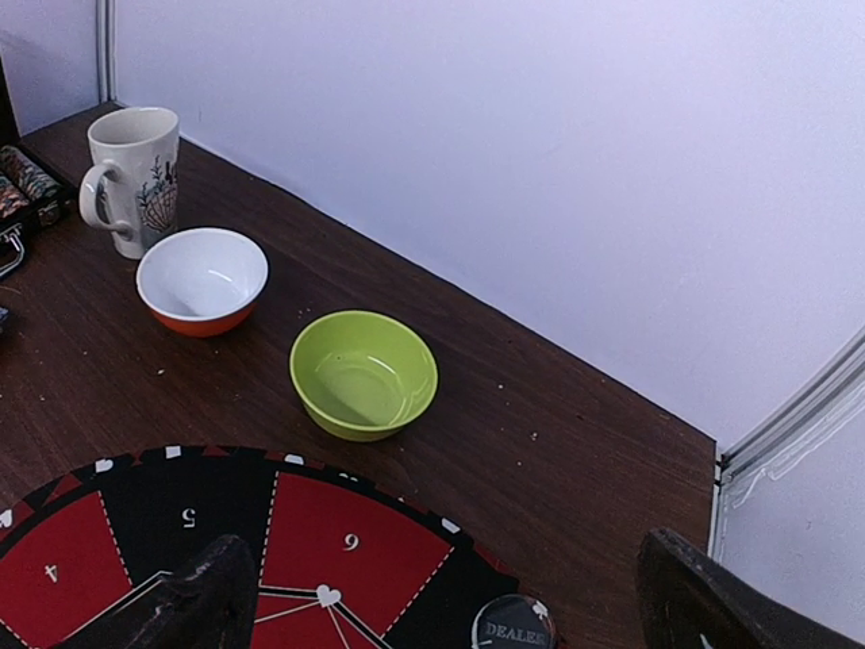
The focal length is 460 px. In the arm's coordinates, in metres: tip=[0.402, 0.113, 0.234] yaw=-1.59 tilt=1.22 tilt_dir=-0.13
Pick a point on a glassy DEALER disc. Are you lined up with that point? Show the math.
Glassy DEALER disc: at (514, 626)
Going straight down, the gripper lands at: (349, 645)
Offset right in the picture: about 0.112 m
Offset up in the picture: about 0.016 m
Picture right, in the arm's axes = (cos(yaw), sin(yaw)) = (cos(-1.59), sin(-1.59)) = (-0.019, -1.000)
Picture up, in the arm's axes = (-sin(yaw), cos(yaw)) = (1.000, -0.019)
Move = offset right * picture right + offset up * picture up = 0.112 * (-0.019, -1.000) + 0.016 * (1.000, -0.019) = (0.014, -0.112) m
Goal = tip + move = (0.402, 0.113) + (0.014, -0.112) = (0.416, 0.001) m
Length of the move = sqrt(0.014^2 + (-0.112)^2) = 0.113 m
Lined up (within 0.02 m)? 0.113 >= 0.02, so no
